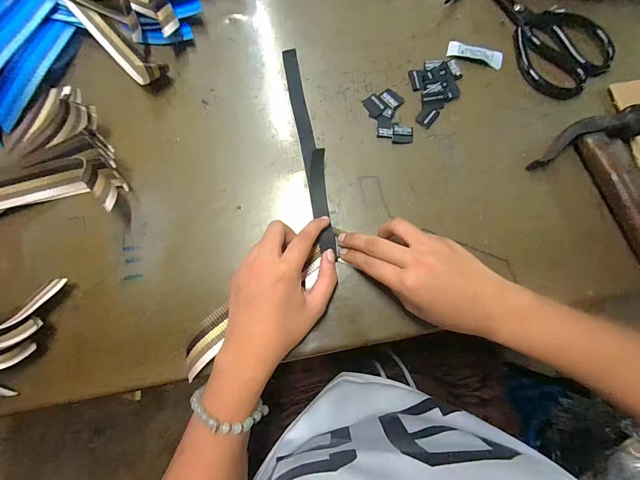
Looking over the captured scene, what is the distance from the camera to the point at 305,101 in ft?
1.137

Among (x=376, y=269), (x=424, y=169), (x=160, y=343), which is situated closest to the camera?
(x=376, y=269)

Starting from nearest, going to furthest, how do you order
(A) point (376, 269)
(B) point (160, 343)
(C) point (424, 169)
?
(A) point (376, 269)
(B) point (160, 343)
(C) point (424, 169)

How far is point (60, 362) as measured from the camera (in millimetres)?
293

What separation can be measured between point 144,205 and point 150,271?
6.9 centimetres

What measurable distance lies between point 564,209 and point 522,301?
0.489 ft

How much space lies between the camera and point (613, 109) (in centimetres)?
34.5

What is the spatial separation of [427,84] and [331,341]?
0.973ft

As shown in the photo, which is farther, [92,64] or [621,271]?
[92,64]

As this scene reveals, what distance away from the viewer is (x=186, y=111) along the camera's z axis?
0.342 meters

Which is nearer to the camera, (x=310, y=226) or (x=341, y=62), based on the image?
(x=310, y=226)

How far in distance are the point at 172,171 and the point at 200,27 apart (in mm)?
182

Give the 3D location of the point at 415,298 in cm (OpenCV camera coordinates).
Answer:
(7.6, 4.7, 24.7)

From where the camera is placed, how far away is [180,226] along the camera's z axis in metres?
0.315

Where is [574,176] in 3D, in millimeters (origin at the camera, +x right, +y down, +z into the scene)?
(272, -68, 331)

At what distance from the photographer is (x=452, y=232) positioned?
0.317 meters

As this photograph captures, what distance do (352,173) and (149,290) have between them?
237 millimetres

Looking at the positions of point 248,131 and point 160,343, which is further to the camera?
point 248,131

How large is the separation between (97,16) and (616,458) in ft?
3.263

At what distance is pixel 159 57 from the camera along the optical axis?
1.159ft

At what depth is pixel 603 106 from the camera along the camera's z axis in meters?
0.348

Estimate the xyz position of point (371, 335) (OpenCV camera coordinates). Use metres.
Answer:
(0.049, 0.092, 0.298)

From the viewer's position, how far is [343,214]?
32.1 centimetres
